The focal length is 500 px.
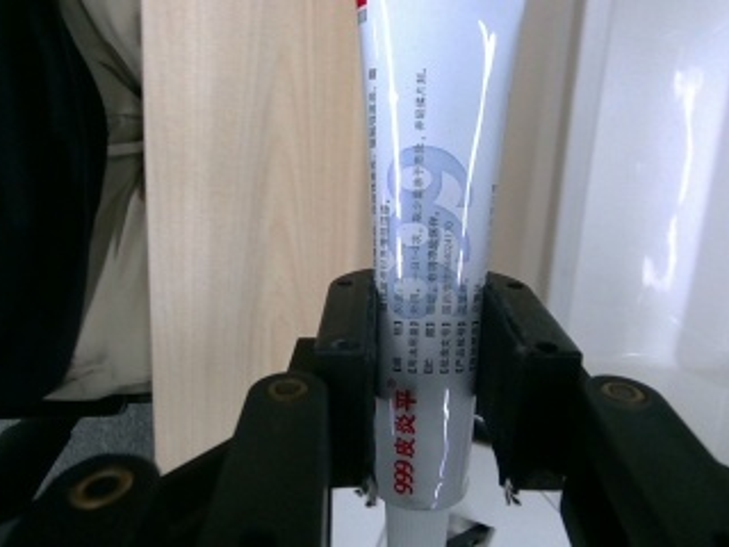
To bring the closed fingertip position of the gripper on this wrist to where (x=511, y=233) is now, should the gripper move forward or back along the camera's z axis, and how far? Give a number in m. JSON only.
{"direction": "forward", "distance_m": 0.152}

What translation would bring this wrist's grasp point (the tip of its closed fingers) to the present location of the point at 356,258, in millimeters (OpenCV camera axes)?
(-15, -15, 158)

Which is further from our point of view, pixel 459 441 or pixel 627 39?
pixel 627 39

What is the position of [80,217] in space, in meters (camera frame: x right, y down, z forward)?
(-0.185, -0.036, 0.325)

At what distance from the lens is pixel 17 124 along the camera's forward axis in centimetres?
28.8

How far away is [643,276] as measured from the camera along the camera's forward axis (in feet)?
0.890

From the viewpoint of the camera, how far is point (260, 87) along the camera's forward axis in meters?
0.253

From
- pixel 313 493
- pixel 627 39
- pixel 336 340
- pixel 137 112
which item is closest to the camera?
pixel 313 493

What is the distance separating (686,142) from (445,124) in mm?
241

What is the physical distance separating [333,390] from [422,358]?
0.024m

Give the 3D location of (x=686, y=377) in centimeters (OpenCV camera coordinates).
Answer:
(18.8, 6.0, 28.3)

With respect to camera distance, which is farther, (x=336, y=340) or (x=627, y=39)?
(x=627, y=39)

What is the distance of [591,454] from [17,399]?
46.1cm

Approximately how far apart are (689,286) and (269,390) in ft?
0.925

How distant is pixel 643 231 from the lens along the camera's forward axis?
267 mm

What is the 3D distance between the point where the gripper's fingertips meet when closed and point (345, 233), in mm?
160

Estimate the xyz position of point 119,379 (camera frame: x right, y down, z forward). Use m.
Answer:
(-0.186, 0.081, 0.379)

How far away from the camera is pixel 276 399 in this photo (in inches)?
2.65

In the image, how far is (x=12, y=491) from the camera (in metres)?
0.431

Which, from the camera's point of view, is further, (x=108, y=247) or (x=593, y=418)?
(x=108, y=247)

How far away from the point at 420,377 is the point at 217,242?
0.653 feet

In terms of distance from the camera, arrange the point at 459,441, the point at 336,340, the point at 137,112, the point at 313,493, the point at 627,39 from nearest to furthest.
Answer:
the point at 313,493 → the point at 336,340 → the point at 459,441 → the point at 627,39 → the point at 137,112

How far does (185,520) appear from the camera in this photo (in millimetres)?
62

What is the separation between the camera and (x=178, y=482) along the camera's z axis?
63mm

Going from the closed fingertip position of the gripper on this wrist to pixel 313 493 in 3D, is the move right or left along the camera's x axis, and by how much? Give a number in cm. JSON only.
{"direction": "left", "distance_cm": 1.7}

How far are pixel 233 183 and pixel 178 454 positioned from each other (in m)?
0.160

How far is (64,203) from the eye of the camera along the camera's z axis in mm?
319
